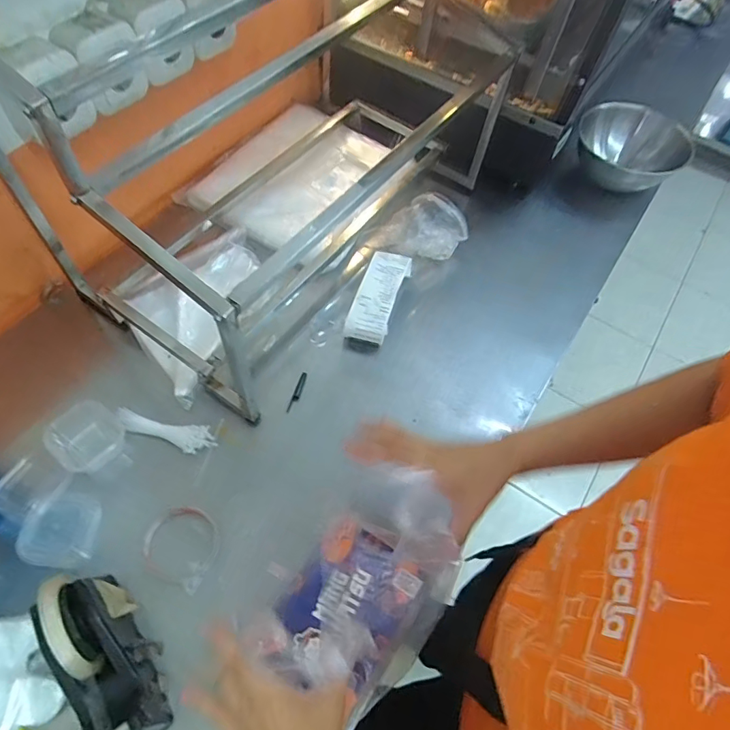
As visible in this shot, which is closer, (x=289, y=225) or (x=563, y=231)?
(x=289, y=225)

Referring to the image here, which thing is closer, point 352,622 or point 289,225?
point 352,622

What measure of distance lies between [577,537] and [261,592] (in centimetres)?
34.2

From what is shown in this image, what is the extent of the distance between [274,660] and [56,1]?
0.71 metres

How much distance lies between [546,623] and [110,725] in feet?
1.18

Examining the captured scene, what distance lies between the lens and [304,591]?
453 millimetres

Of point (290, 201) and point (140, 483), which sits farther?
point (290, 201)

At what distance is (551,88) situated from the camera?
0.80m

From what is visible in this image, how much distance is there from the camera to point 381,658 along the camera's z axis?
1.400ft

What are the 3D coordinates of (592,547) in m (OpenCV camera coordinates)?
(0.139, 0.114, 0.292)

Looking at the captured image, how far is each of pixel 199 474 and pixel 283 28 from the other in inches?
27.90

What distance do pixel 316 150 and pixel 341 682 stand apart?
2.553ft

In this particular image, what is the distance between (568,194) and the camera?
877 mm

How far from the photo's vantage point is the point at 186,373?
593 mm

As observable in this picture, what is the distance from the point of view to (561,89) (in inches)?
31.57

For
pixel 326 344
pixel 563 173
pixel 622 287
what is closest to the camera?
pixel 326 344

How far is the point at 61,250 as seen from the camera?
613mm

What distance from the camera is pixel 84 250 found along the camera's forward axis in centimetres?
67.9

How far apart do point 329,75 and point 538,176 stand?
416 mm

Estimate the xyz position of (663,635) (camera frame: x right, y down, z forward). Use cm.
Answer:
(13.8, 12.7, 22.0)

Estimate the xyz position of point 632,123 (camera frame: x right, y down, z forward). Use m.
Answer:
(0.461, -0.413, 0.876)

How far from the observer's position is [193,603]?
480 mm

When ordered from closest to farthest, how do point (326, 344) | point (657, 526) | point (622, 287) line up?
point (657, 526) < point (326, 344) < point (622, 287)
